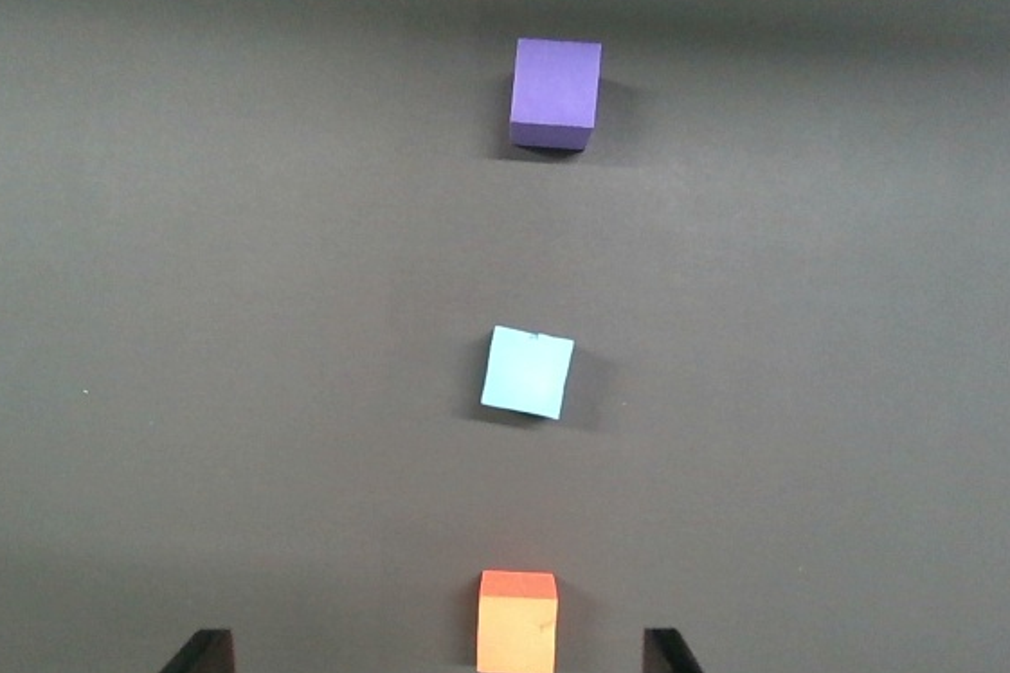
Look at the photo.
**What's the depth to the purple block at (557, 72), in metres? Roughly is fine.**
0.51 m.

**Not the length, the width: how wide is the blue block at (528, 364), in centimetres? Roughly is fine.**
6 cm.

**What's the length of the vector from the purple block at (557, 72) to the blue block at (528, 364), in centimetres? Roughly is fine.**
22 cm.

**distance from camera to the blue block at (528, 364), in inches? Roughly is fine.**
21 in.

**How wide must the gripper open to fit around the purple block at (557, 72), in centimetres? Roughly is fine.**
6 cm.

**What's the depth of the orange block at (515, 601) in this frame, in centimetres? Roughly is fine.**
54 cm.

